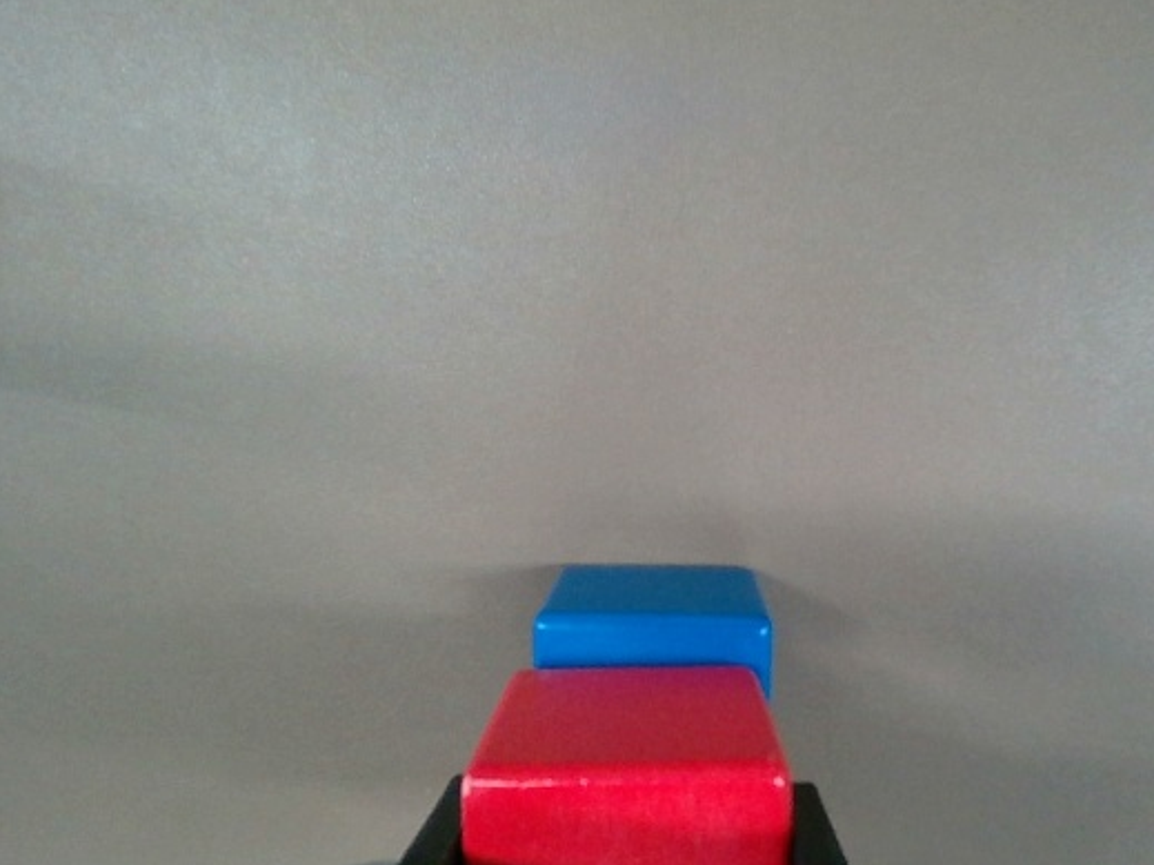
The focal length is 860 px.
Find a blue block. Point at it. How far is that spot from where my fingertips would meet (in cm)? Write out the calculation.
Where the fingertips would meet: pixel (642, 828), depth ~ 16.4 cm
Blue block: pixel (652, 623), depth ~ 17.5 cm
Forward = object depth - fingertip depth = 17.5 - 16.4 = 1.1 cm
Right of the fingertips ~ 0.1 cm
Down from the fingertips ~ -3.8 cm
Total distance = sqrt(forward**2 + right**2 + down**2) = sqrt(1.1**2 + 0.1**2 + (-3.8)**2) = 4.0 cm
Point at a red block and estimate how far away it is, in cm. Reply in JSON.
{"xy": [630, 857], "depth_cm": 13.1}
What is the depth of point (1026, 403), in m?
0.216
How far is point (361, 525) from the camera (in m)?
0.216
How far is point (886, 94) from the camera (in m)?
0.202
